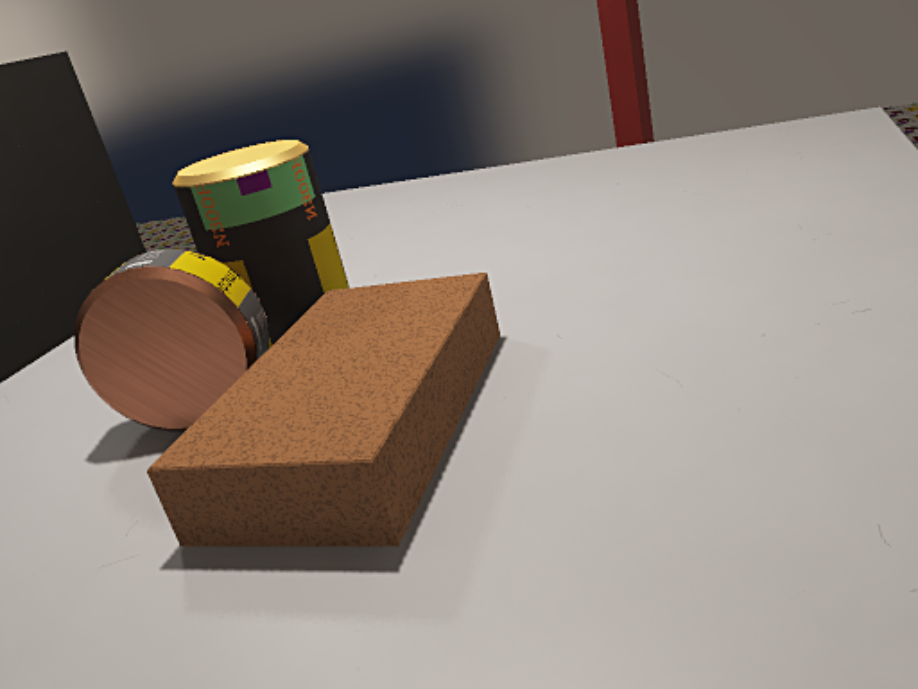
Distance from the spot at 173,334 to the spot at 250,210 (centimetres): 8
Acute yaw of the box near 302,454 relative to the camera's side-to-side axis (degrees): 75
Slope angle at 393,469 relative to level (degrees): 90
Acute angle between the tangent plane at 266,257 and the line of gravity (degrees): 0
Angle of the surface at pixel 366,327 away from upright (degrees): 90
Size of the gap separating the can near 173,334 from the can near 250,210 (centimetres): 2
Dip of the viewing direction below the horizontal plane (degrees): 24
